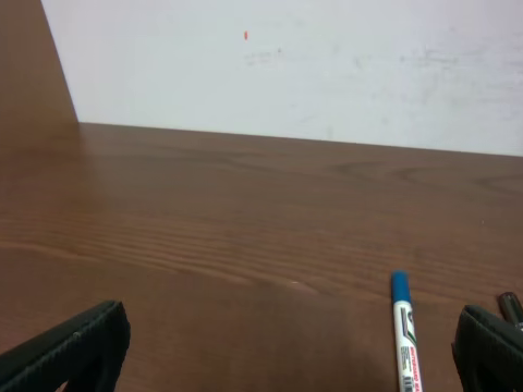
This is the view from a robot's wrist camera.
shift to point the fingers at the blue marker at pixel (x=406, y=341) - Right 3.5 in; down 5.5 in.
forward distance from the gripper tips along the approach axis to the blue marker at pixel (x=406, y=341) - 4.6 in.
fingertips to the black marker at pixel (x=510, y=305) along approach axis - 6.2 in.
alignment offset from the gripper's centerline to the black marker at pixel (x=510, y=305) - Right 7.5 in; down 5.6 in.
